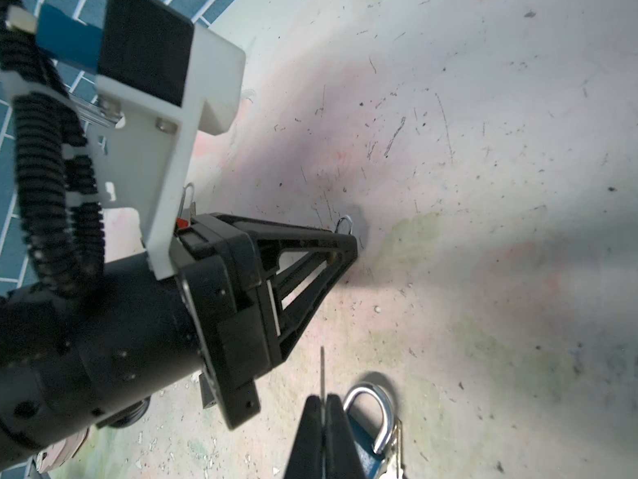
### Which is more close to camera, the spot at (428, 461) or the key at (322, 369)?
spot at (428, 461)

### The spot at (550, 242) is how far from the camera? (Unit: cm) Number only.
13

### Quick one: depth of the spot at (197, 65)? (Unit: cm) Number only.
10

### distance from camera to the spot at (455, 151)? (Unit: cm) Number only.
17

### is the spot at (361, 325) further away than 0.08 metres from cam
yes

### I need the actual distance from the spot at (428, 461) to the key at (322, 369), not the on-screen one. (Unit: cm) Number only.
8

